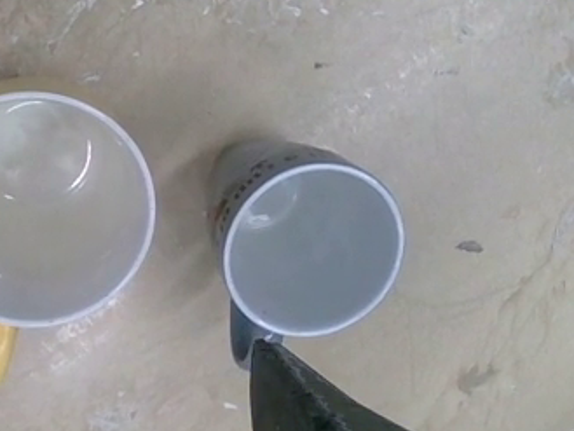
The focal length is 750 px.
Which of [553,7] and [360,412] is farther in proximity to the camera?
[553,7]

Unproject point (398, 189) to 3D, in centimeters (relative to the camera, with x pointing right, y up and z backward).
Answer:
(5.2, 1.3, -38.7)

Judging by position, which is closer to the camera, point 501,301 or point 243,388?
point 243,388

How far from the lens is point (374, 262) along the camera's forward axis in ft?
0.992

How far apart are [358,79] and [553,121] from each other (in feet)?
0.340

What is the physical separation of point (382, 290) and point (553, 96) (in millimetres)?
158

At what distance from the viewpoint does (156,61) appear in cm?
33.2

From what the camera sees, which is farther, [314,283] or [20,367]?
[20,367]

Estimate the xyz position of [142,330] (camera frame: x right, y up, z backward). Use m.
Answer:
(-0.073, -0.058, -0.369)

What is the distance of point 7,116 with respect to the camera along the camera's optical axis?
31.4 centimetres

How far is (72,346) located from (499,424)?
245mm

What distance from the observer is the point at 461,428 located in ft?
1.453

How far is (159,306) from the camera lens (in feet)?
1.208

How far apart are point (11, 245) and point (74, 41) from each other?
0.312 ft

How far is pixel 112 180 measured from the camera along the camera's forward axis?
0.327 meters

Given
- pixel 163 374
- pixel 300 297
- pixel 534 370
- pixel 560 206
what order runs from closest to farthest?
pixel 300 297 < pixel 163 374 < pixel 560 206 < pixel 534 370

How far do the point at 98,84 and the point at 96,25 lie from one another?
2.6 centimetres

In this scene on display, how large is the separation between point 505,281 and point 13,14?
0.282m

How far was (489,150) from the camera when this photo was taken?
394mm

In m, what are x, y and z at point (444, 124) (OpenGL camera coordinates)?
(0.072, 0.043, -0.383)

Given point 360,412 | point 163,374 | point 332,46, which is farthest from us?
point 163,374

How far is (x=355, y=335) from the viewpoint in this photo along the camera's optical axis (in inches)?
15.96

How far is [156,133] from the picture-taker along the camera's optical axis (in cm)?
34.2
